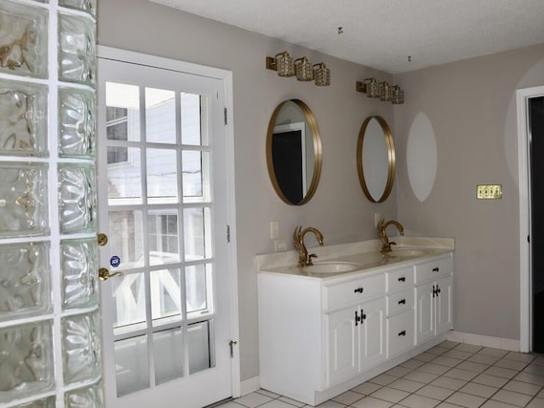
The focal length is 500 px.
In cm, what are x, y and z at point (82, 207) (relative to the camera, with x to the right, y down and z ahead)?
(-45, 1, 118)

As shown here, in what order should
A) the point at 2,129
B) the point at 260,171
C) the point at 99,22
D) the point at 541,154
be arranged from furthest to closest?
the point at 541,154, the point at 260,171, the point at 99,22, the point at 2,129

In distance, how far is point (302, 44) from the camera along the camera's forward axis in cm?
372

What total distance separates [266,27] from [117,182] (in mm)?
1462

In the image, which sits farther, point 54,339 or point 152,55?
point 152,55

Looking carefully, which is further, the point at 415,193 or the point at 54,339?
the point at 415,193

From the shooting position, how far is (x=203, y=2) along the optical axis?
112 inches

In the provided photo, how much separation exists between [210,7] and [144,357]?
2053 mm

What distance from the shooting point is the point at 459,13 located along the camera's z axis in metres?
3.18

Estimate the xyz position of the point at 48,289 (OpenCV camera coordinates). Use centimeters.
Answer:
(-50, 19, 112)

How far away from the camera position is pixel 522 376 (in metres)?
3.51

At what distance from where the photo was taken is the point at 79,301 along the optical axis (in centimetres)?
117

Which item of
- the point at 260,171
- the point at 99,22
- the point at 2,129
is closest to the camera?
the point at 2,129

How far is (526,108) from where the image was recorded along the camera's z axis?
403 cm

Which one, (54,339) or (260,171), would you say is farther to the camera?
(260,171)

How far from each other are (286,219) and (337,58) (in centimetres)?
146

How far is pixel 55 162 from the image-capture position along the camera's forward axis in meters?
1.13

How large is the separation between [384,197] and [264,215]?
5.25ft

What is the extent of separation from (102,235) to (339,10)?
6.31 feet

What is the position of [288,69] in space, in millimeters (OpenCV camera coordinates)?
(111, -925, 3428)

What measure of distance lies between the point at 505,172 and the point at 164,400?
316 cm

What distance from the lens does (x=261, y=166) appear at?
3.45 metres

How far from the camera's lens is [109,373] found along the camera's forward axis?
8.65ft
